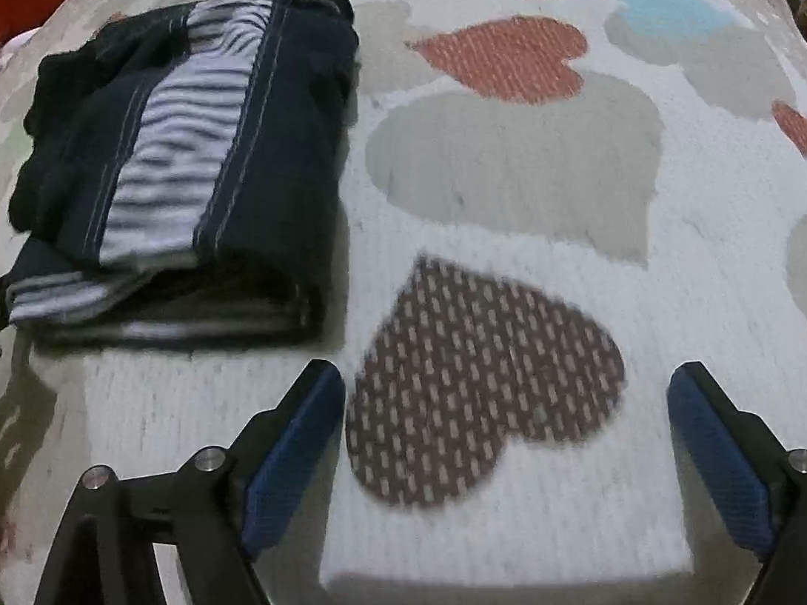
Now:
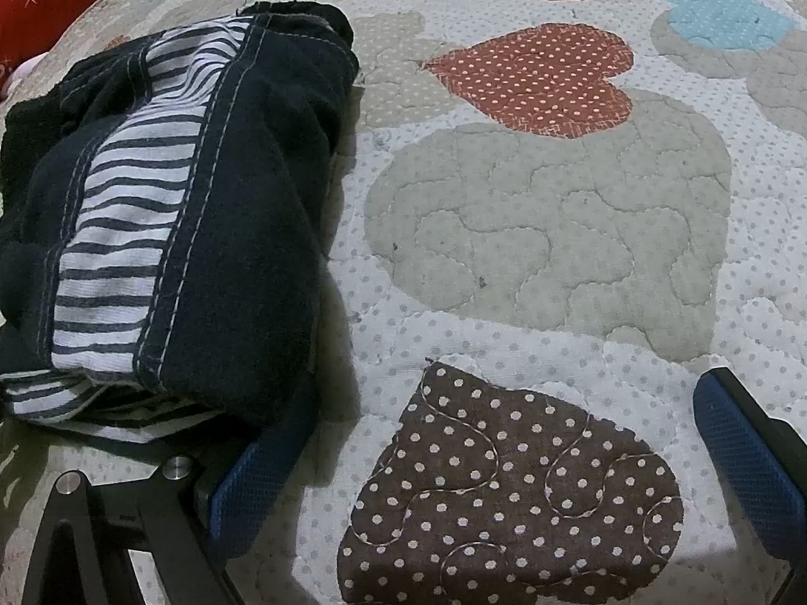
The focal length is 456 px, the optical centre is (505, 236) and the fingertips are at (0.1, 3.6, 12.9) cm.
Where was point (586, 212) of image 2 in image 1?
[545, 161]
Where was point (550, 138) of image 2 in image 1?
[516, 105]
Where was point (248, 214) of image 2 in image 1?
[292, 142]
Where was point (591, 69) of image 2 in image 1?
[551, 54]
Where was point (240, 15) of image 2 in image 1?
out of view
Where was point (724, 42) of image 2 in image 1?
[669, 34]
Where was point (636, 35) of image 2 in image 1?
[592, 28]
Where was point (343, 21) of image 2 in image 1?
[348, 6]
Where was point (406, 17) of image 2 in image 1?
[393, 5]
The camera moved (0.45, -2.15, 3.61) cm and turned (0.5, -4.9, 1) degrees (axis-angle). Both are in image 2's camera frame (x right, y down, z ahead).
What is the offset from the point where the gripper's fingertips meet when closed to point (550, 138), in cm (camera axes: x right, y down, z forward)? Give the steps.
Match in image 1: (516, 105)
Lens distortion: too large to triangulate
Depth by eye: about 15.7 cm
Right of the camera = (x - centre x) * depth / focal length = (550 - 505) * 15.7 / 456 = 1.5 cm
Down from the camera = (y - centre y) * depth / focal length = (138 - 236) * 15.7 / 456 = -3.4 cm
Offset = (right, down, depth) - fingertips = (1.5, -3.4, 15.7) - (0.1, 3.6, 12.9) = (1.4, -7.0, 2.8) cm
Is that point where the fingertips would close? no
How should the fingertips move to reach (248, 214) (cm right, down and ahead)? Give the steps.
Match in image 1: (292, 142)
Lens distortion: noticeable, but triangulation still works here
Corrected for the turn = (292, 142) rotated by (-0.5, 4.9, -1) degrees = (337, 153)
Parallax in x = 337 - 248 = 89 px
Pixels from centre = 337 - 505 = -168 px
Depth = (focal length * move right - pixels from centre * move ahead) / parallax = (456 * 0.45 - (-168) * 3.61) / 89 = (205.2 - (-606.48)) / 89 = 811.68 / 89 = 9.1 cm
Right of the camera: about -5.8 cm
Down from the camera: about -0.5 cm
Offset = (right, down, depth) - fingertips = (-5.8, -0.5, 9.1) - (0.1, 3.6, 12.9) = (-5.9, -4.1, -3.8) cm
Is that point where the fingertips would close? no
